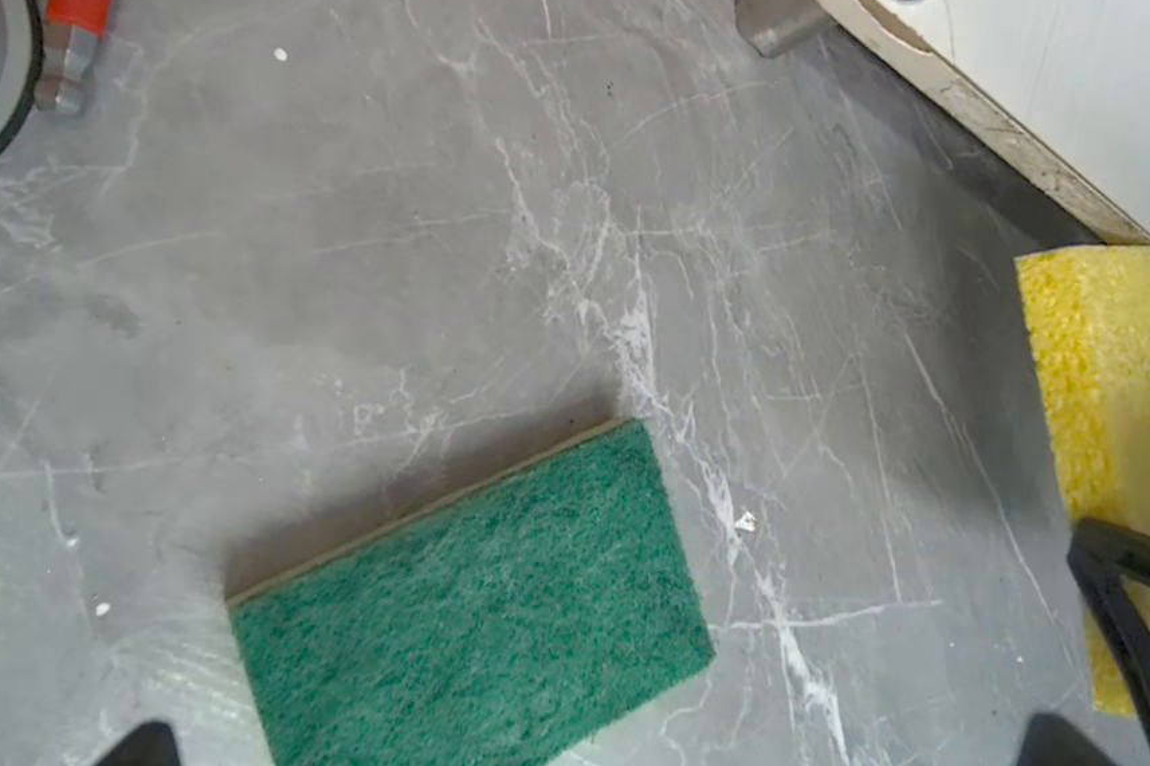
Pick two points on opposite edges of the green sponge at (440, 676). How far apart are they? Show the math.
Physical size ≈ 11.0 cm
Edge pixels: (273, 756), (685, 562)
Apparent size = √((685 - 273)² + (756 - 562)²) = 455 px
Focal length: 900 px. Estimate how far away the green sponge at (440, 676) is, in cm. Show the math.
Distance = focal length · physical size / apparent size = 900 · 11.0 / 455 = 21.8 cm
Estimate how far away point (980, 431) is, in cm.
33.3
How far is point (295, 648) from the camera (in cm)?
20.6
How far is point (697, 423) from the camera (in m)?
0.279
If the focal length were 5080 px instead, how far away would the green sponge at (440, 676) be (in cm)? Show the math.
Distance = focal length · physical size / apparent size = 5080 · 11.0 / 455 = 122.8 cm
